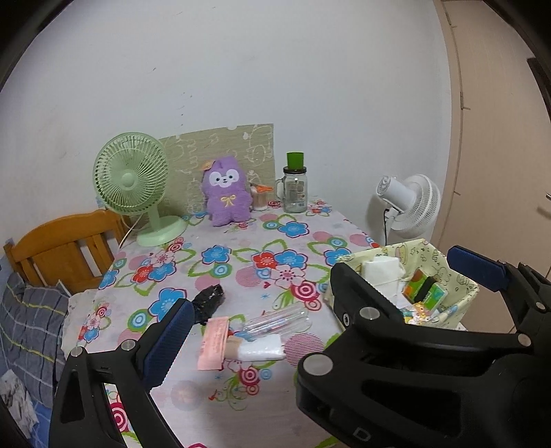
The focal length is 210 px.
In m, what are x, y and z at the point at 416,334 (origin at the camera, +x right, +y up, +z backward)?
(0.043, -0.029, -0.050)

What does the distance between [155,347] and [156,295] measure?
0.363 m

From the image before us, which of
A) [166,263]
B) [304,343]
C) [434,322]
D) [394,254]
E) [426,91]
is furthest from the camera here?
[426,91]

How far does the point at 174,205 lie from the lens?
685 mm

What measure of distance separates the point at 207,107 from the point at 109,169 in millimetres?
365

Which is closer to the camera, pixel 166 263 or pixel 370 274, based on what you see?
pixel 370 274

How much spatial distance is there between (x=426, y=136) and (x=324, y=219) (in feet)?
2.716

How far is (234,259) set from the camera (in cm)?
47.0

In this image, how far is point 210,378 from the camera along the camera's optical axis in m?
0.235

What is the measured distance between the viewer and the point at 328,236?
54.4cm

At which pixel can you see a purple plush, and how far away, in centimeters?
[227,193], 60.1 centimeters

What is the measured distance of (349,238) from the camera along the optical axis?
1.723ft

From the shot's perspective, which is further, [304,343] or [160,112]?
[160,112]

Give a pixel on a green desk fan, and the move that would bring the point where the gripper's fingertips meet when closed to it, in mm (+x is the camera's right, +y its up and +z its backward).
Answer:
(134,186), offset (-341, 164, -279)

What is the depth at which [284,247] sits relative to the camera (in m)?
0.506

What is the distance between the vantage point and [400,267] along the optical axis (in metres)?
0.295

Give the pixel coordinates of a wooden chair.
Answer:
[65, 248]

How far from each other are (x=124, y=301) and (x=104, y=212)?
0.425 meters

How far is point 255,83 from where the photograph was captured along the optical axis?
0.556m

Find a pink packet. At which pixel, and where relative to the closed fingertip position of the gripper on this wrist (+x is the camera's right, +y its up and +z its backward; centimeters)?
[214,344], offset (-9.1, -11.3, -13.7)

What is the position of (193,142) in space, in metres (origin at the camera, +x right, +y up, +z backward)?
(-0.276, 0.322, -0.603)

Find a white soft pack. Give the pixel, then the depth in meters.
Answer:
(261, 351), 0.256 meters

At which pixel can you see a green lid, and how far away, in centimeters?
(295, 161), 60.0 centimeters
